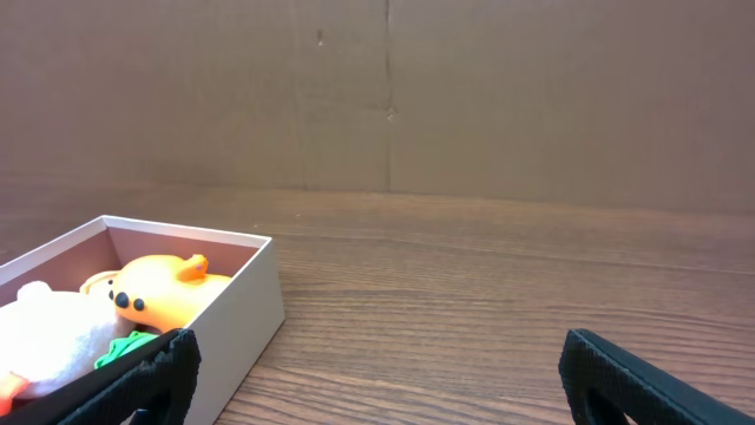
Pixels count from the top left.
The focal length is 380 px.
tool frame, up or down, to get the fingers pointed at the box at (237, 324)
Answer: down
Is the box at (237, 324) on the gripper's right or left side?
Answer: left
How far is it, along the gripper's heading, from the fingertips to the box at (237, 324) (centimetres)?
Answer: 15.4
